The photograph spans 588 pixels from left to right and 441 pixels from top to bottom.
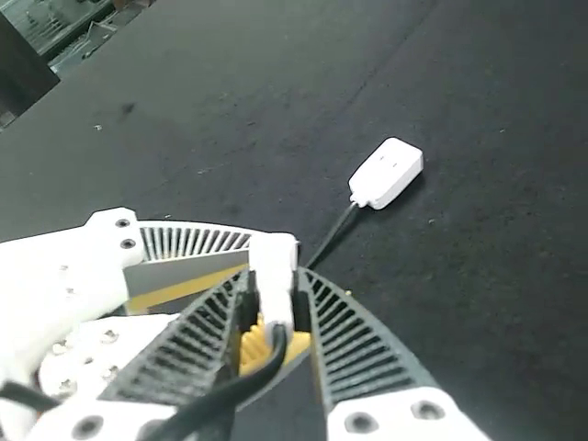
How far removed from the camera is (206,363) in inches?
3.57

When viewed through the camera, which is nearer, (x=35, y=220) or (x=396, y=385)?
(x=396, y=385)

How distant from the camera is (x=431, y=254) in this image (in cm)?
25.5

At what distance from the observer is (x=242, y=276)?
0.127 m

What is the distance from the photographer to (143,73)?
43.6 centimetres

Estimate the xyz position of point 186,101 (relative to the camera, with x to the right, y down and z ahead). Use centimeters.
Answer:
(-9.6, -10.6, 39.4)

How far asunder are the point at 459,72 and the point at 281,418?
27.4 centimetres

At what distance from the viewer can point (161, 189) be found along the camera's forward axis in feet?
1.143

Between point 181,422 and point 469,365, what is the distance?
19.0 centimetres

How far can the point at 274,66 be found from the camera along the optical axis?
1.259ft

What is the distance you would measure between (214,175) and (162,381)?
0.265 meters

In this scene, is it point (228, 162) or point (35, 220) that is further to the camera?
point (35, 220)

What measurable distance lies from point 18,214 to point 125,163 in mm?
116

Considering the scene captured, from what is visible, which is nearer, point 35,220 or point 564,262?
point 564,262

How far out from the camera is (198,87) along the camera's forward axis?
40.0 cm

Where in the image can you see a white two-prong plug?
(276, 251)

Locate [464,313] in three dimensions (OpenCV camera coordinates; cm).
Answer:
(9.8, 5.6, 23.4)

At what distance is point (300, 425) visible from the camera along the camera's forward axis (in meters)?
0.229
